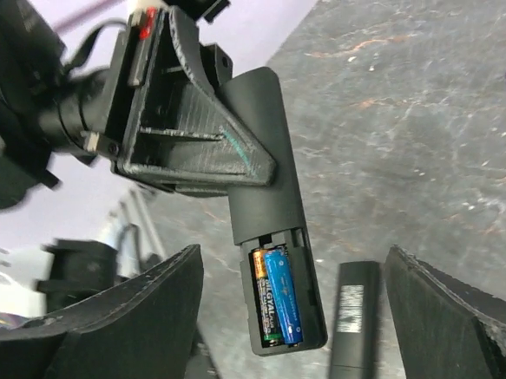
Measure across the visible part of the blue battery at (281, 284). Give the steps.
Actual size: about 4.3 cm
Edge pixels: (273, 249), (295, 344)
Size in pixels = sqrt((295 - 273)^2 + (344 - 249)^2) = 98 px
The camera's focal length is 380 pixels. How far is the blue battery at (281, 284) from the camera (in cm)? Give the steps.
Depth = focal length * actual size / size in pixels = 380 * 4.3 / 98 = 16.7 cm
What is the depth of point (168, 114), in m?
0.215
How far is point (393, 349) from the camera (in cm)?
30.0
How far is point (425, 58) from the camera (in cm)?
42.6
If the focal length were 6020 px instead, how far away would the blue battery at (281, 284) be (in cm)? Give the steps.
Depth = focal length * actual size / size in pixels = 6020 * 4.3 / 98 = 264.1 cm
